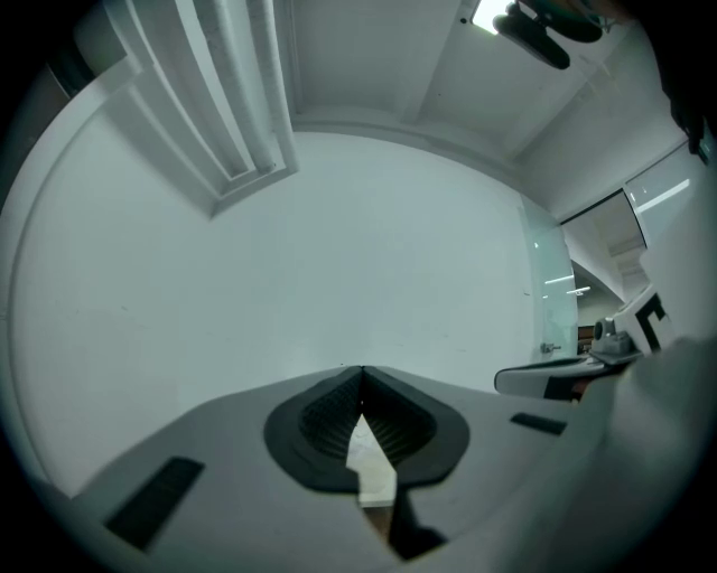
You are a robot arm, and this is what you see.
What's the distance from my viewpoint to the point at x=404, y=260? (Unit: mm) Its depth is about 874 mm.
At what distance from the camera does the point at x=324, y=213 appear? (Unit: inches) Its depth is about 34 in.
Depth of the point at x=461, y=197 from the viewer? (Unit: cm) Close to 104 cm.
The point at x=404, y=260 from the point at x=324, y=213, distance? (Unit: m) The distance is about 0.51 m.
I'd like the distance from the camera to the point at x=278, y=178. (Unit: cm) About 88 cm.
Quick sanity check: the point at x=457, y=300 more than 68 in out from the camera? No
